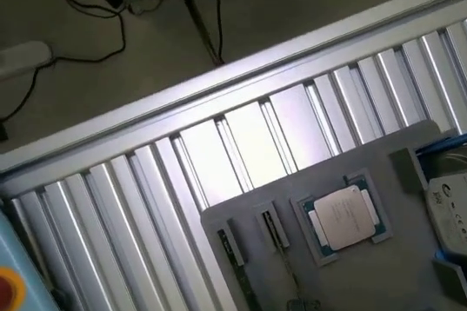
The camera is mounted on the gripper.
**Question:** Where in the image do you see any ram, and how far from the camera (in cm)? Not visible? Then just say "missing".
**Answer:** x=274, y=229, 25.2 centimetres

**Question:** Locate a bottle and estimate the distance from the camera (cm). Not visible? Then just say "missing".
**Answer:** missing

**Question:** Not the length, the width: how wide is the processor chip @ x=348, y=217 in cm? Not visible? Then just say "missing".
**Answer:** approximately 3.8 centimetres

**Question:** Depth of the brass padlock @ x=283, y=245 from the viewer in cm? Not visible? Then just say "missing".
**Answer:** missing

